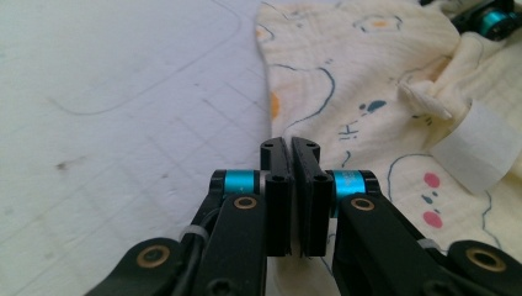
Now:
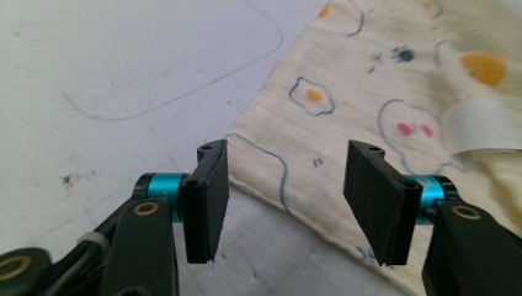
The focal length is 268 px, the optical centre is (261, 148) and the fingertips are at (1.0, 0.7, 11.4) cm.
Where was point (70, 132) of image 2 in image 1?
[59, 129]
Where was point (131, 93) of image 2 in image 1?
[108, 89]
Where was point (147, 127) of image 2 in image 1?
[125, 115]
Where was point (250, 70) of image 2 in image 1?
[213, 55]
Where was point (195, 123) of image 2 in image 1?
[167, 106]
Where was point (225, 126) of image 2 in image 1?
[194, 104]
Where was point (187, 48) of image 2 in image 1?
[154, 45]
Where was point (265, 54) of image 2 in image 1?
[225, 39]
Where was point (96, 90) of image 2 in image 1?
[77, 92]
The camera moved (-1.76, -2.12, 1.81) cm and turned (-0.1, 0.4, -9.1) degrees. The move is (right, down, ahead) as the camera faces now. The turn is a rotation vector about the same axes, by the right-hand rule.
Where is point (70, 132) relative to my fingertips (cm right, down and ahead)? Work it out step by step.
In image 1: (59, 129)
Lens distortion: small
Without the rotation = (59, 129) rotated by (0.1, -0.4, 9.1) degrees = (62, 96)
Shift in y = 96 - 132 = -36 px
Pixels from centre = 96 - 148 = -52 px
Depth = (focal length * move down - pixels from centre * move ahead) / shift = (268 * (-2.12) - (-52) * 1.81) / (-36) = (-568.16 - (-94.12)) / (-36) = -474.04 / (-36) = 13.2 cm
Right of the camera = (x - centre x) * depth / focal length = (70 - 261) * 13.2 / 268 = -9.4 cm
Down from the camera = (y - centre y) * depth / focal length = (132 - 148) * 13.2 / 268 = -0.8 cm
Offset = (right, down, depth) - fingertips = (-9.4, -0.8, 13.2) - (1.0, 0.7, 11.4) = (-10.4, -1.5, 1.8) cm
Between the fingers? no
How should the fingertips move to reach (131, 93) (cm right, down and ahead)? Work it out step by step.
In image 1: (108, 89)
Lens distortion: small
Without the rotation = (108, 89) rotated by (0.1, -0.4, 9.1) degrees = (117, 65)
Shift in y = 65 - 93 = -28 px
Pixels from centre = 65 - 148 = -83 px
Depth = (focal length * move down - pixels from centre * move ahead) / shift = (268 * (-2.12) - (-83) * 1.81) / (-28) = (-568.16 - (-150.23)) / (-28) = -417.93 / (-28) = 14.9 cm
Right of the camera = (x - centre x) * depth / focal length = (131 - 261) * 14.9 / 268 = -7.2 cm
Down from the camera = (y - centre y) * depth / focal length = (93 - 148) * 14.9 / 268 = -3.1 cm
Offset = (right, down, depth) - fingertips = (-7.2, -3.1, 14.9) - (1.0, 0.7, 11.4) = (-8.2, -3.8, 3.5) cm
Between the fingers? no
